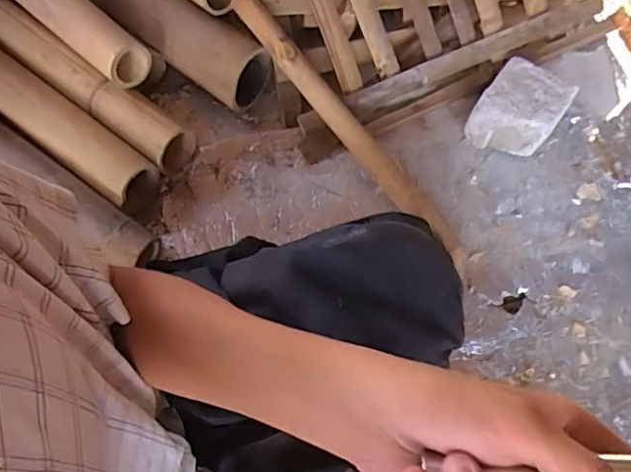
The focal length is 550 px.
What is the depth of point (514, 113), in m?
0.829
